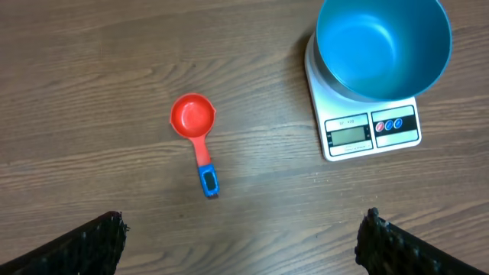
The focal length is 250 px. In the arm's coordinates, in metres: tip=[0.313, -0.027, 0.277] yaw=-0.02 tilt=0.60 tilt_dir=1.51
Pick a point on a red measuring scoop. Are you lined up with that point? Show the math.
Red measuring scoop: at (193, 118)
Where the gripper would land, going straight down: (238, 187)
Error right in the image ≈ -0.071 m
Error up in the image ≈ 0.104 m
Image right, in the arm's axes = (cos(yaw), sin(yaw)) = (cos(-0.02), sin(-0.02)) = (1.000, -0.020)
Image up, in the arm's axes = (-sin(yaw), cos(yaw)) = (0.020, 1.000)
Move = error right * image right + error up * image up = -0.071 * (1.000, -0.020) + 0.104 * (0.020, 1.000) = (-0.069, 0.105) m
Target = tip + move = (0.313, -0.027) + (-0.069, 0.105) = (0.244, 0.078) m
Length of the move = sqrt((-0.069)^2 + 0.105^2) = 0.126 m
Lined up (within 0.02 m)? 0.126 >= 0.02, so no
